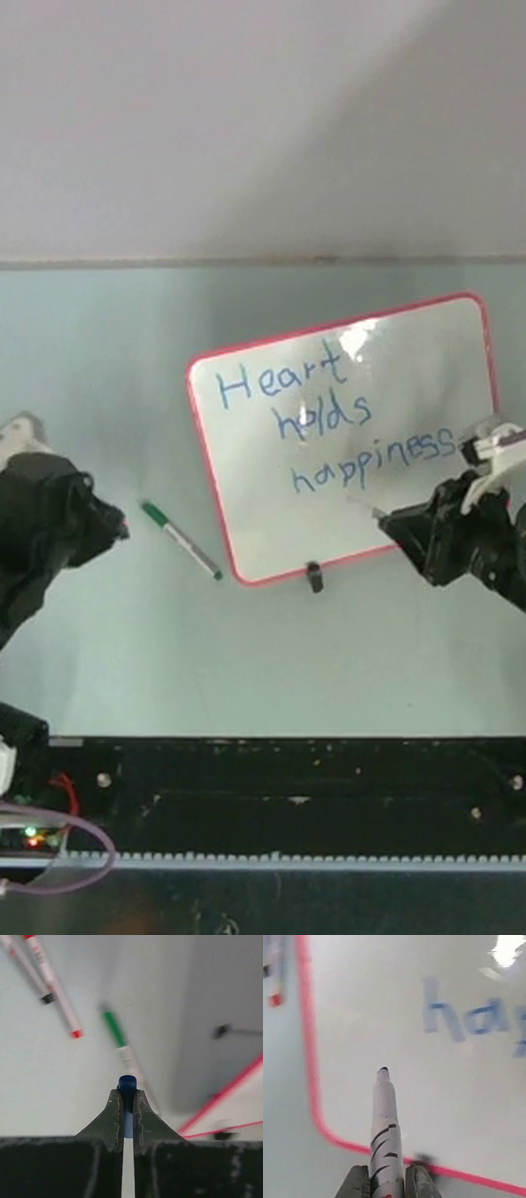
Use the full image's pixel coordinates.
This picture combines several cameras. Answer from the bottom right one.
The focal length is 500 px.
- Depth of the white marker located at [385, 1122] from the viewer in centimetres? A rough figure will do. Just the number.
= 14
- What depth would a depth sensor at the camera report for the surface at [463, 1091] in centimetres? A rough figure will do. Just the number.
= 31
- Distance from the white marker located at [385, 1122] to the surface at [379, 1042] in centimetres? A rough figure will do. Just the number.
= 19
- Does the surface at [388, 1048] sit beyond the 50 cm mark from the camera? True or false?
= False.
